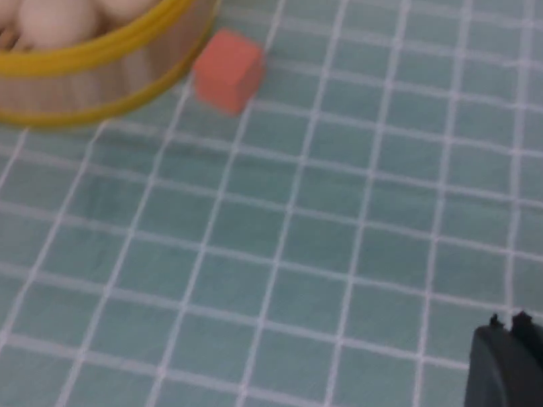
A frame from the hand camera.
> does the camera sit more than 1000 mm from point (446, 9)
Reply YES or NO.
NO
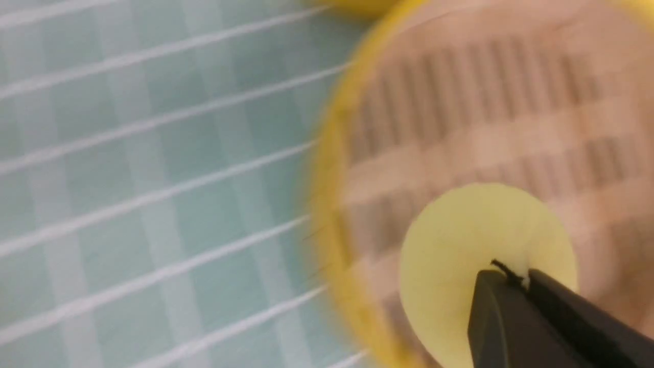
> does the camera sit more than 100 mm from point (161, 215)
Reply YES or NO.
YES
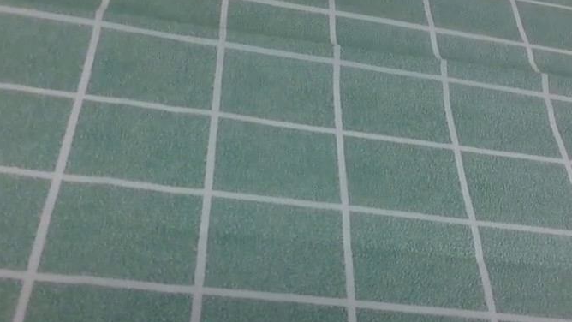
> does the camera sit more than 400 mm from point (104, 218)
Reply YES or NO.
NO
